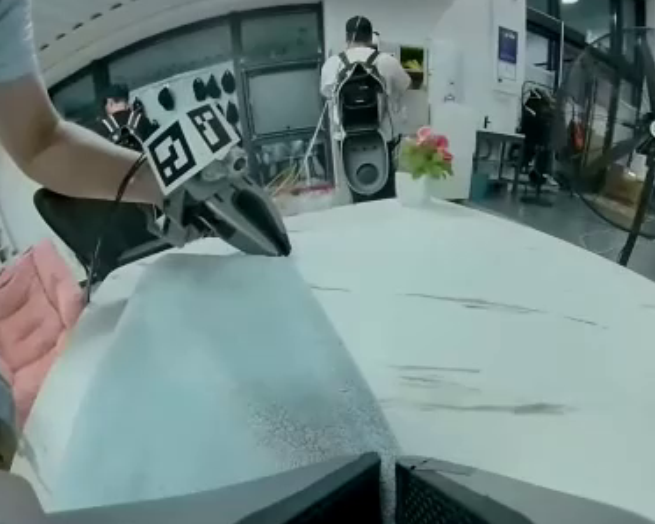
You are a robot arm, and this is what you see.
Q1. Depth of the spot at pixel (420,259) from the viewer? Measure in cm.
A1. Measured from the camera, the spot at pixel (420,259) is 31.0 centimeters away.

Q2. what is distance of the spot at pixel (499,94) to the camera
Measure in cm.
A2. The estimated depth of the spot at pixel (499,94) from the camera is 271.2 centimeters.

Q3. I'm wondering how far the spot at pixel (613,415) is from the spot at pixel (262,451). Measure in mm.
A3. A straight line from the spot at pixel (262,451) to the spot at pixel (613,415) would be 209 millimeters long.

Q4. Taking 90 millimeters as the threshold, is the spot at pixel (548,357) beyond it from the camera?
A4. Yes

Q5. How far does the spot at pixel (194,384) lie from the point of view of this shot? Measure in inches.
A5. From the lens, the spot at pixel (194,384) is about 6.6 inches away.

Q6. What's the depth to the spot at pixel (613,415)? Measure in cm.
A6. In this image, the depth of the spot at pixel (613,415) is roughly 8.2 centimeters.

